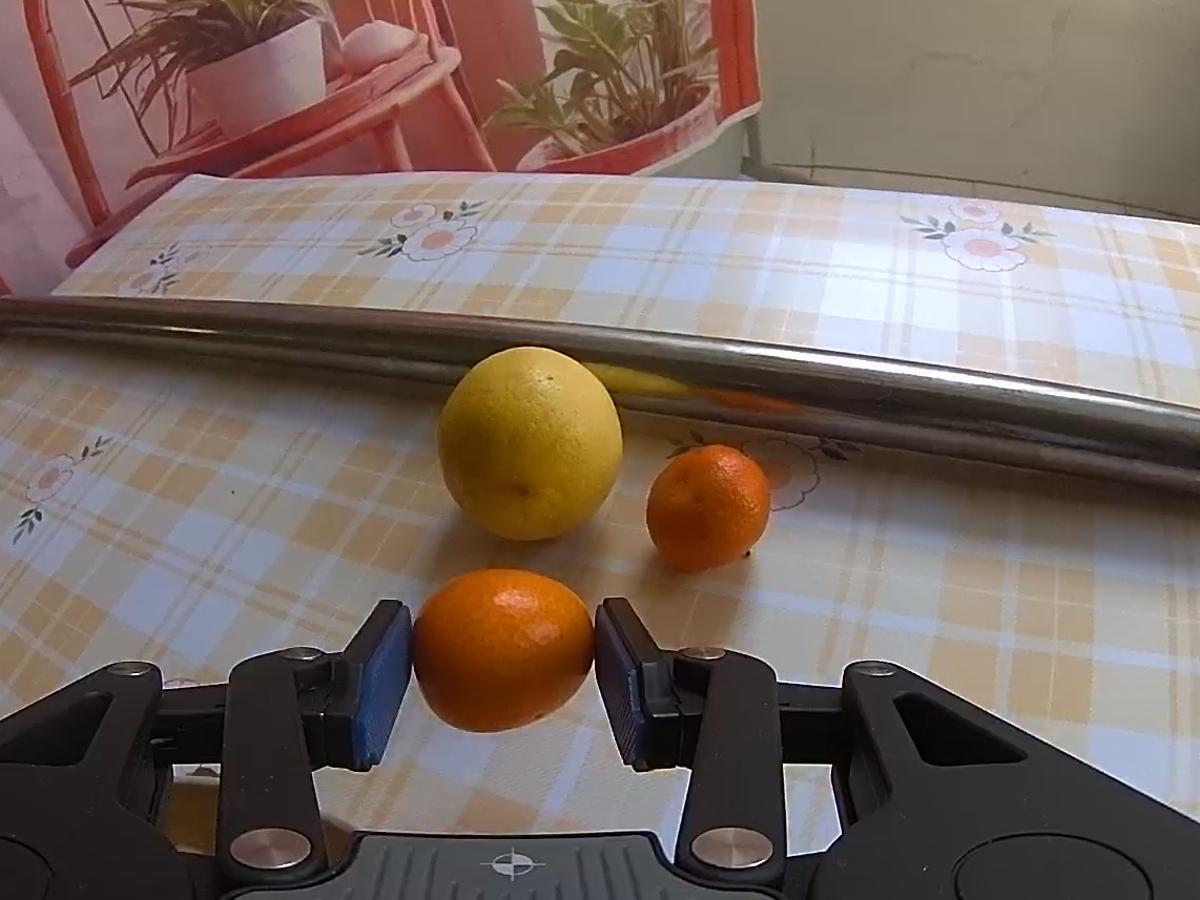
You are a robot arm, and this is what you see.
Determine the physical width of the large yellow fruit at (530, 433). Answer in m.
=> about 0.054 metres
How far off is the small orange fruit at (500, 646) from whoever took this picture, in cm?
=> about 12.7 centimetres
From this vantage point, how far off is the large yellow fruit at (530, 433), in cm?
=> about 21.3 centimetres
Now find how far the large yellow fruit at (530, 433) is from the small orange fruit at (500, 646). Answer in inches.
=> about 3.7 inches
